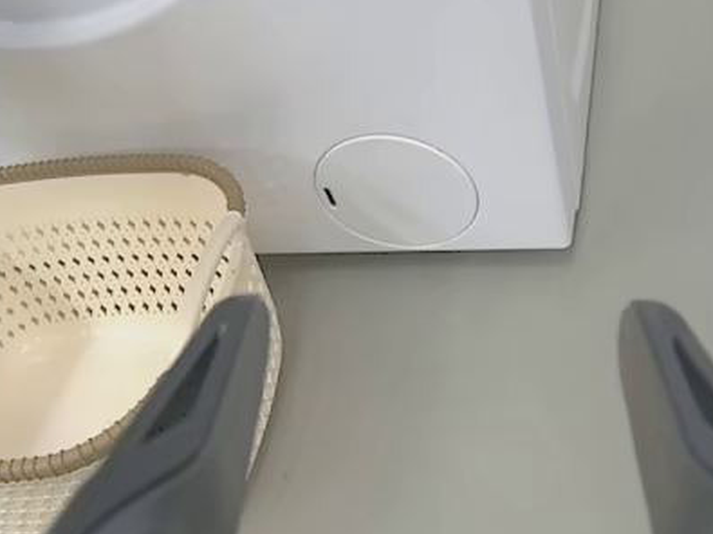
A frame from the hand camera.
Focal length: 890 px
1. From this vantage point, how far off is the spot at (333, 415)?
About 541 millimetres.
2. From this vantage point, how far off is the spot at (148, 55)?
About 496 millimetres.
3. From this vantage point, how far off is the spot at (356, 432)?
About 527 millimetres.
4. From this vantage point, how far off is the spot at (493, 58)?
About 442 millimetres.
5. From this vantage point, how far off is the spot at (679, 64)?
About 657 millimetres.
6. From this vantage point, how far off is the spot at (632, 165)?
About 601 millimetres.
